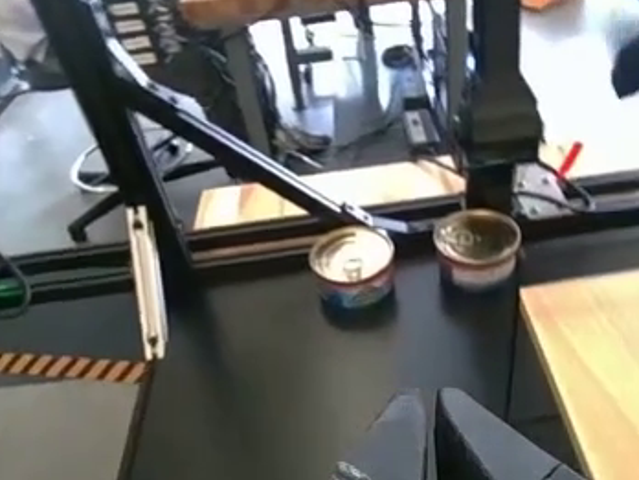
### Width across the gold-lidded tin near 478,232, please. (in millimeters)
80 millimeters

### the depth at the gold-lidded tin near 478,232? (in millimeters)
629 millimeters

